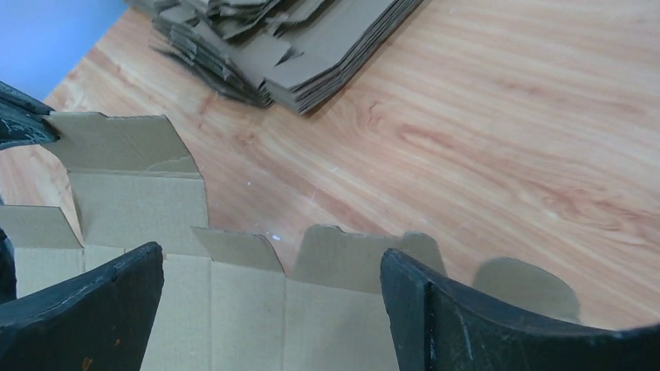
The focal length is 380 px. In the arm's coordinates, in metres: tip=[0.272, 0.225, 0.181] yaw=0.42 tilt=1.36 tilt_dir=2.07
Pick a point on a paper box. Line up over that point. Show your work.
Paper box: at (237, 307)
Spot straight below the gripper: (357, 322)
Gap right in the picture ≈ -0.066 m
Gap up in the picture ≈ 0.002 m
Picture right, in the arm's axes = (cos(yaw), sin(yaw)) = (cos(0.42), sin(0.42)) = (0.913, 0.408)
Picture up, in the arm's axes = (-sin(yaw), cos(yaw)) = (-0.408, 0.913)
Move = gap right × picture right + gap up × picture up = -0.066 × (0.913, 0.408) + 0.002 × (-0.408, 0.913) = (-0.061, -0.025) m
New position = tip + move = (0.272, 0.225) + (-0.061, -0.025) = (0.211, 0.200) m
Length of the move = √((-0.061)² + (-0.025)²) = 0.066 m
Lined up before moving (within 0.02 m)? 0.066 ≥ 0.02, so no
